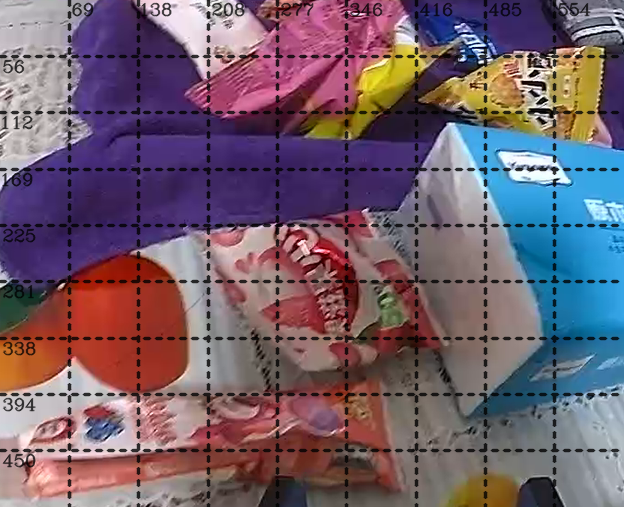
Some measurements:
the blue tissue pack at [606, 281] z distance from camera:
16.3 centimeters.
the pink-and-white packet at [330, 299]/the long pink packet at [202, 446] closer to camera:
The long pink packet.
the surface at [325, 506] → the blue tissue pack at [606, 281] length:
11.4 centimeters.
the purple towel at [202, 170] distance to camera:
18.6 centimeters.
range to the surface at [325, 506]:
15.9 centimeters.
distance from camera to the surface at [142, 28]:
24.0 centimeters.
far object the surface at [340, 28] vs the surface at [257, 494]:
The surface at [340, 28].
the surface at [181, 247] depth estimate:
20.3 centimeters.
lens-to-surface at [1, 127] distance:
21.6 centimeters.
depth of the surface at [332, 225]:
20.1 centimeters.
